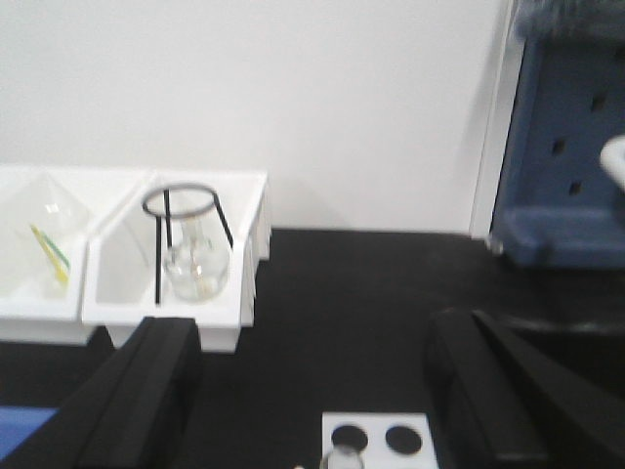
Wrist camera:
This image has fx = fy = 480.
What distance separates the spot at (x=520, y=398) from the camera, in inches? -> About 3.3 in.
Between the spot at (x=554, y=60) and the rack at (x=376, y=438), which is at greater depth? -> The spot at (x=554, y=60).
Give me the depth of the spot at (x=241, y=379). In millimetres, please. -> About 472 mm.
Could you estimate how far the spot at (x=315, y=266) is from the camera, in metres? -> About 0.647 m.
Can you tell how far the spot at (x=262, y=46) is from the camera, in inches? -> About 24.5 in.
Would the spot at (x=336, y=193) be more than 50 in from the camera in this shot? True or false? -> False.
